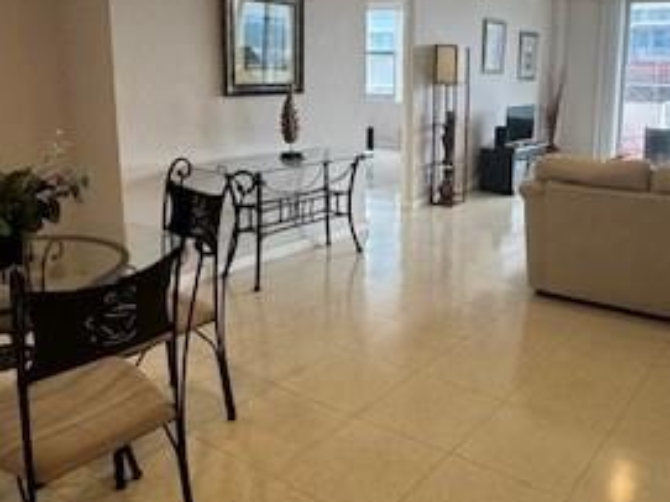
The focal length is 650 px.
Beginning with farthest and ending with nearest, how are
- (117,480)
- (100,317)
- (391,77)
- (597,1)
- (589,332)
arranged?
(391,77) > (597,1) > (589,332) > (117,480) > (100,317)

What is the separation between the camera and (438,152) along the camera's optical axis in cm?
644

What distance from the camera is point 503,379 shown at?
2879 millimetres

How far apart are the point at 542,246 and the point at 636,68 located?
5.30m

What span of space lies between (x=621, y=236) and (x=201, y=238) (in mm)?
2166

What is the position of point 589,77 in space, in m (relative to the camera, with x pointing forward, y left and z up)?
(7.89, -3.35, 2.27)

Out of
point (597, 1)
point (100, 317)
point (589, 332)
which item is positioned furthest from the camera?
point (597, 1)

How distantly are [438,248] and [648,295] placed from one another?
1814mm

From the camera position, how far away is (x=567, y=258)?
359cm

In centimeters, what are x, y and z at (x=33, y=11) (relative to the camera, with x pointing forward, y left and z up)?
(370, 159, 132)

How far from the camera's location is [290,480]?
231cm

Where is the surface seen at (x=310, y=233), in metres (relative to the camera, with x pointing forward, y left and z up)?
(5.05, 0.14, 0.16)

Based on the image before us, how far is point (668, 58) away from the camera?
735 cm

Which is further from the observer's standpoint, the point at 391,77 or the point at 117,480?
the point at 391,77

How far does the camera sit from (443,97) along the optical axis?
6.28 metres

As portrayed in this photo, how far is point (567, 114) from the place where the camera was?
824 cm

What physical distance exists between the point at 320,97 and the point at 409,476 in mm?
3121

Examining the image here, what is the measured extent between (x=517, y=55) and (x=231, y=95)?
452 centimetres

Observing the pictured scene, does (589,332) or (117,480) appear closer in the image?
(117,480)

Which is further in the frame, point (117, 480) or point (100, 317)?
point (117, 480)

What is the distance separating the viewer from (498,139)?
700cm

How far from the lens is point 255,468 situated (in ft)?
7.82

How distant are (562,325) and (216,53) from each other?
259 cm
